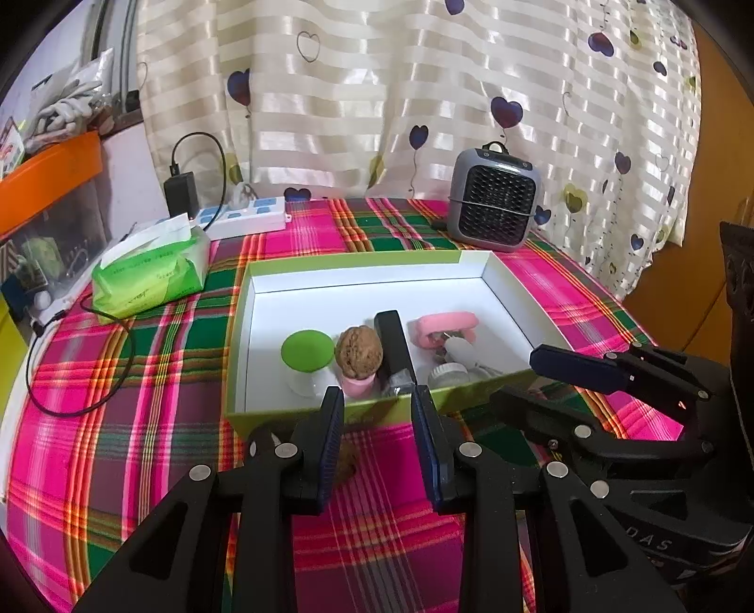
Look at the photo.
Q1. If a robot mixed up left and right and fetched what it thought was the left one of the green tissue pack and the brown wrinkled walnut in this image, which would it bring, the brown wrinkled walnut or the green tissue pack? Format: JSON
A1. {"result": "the brown wrinkled walnut"}

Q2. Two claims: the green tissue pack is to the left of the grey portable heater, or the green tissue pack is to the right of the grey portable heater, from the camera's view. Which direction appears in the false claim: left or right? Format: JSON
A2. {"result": "right"}

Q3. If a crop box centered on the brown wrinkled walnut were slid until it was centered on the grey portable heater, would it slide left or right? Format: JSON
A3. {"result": "right"}

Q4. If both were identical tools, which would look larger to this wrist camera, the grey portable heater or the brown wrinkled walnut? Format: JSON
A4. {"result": "the brown wrinkled walnut"}

